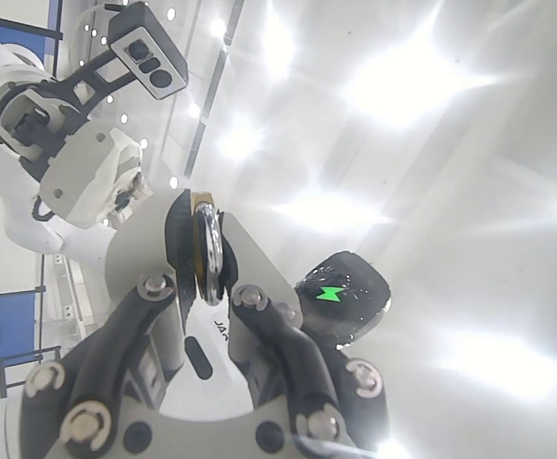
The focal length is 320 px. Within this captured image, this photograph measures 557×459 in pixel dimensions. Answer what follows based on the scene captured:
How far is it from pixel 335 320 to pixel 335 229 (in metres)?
4.180

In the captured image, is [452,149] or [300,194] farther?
[300,194]

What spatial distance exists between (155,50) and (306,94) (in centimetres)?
461.3

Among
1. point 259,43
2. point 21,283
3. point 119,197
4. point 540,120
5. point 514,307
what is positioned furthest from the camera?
point 259,43

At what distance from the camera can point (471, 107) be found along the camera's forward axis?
3.842 m

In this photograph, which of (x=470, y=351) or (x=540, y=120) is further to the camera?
(x=470, y=351)

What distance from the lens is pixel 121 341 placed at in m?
0.070

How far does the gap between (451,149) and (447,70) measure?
0.876 m

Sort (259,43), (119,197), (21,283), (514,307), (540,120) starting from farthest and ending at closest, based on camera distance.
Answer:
(259,43), (514,307), (540,120), (21,283), (119,197)

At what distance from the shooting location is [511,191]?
3781mm

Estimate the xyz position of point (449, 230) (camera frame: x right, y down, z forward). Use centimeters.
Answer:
(200.4, 0.5, 414.9)

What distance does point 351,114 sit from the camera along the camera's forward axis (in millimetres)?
4200

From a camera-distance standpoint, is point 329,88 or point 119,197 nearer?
point 119,197

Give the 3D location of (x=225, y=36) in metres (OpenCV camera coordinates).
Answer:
(-0.793, -3.030, 4.746)

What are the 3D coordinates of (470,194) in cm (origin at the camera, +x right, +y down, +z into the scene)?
(216.0, -39.9, 398.5)

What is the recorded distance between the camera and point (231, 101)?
506.3 cm

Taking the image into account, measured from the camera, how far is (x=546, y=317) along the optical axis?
3.768m

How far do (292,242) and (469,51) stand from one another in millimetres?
3105

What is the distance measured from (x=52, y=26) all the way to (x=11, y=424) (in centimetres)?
301.0

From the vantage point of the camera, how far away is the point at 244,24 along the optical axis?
4.675m

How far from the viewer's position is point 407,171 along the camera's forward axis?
429.8 centimetres

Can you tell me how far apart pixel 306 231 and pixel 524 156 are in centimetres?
255.9

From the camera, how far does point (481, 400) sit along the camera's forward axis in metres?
3.804
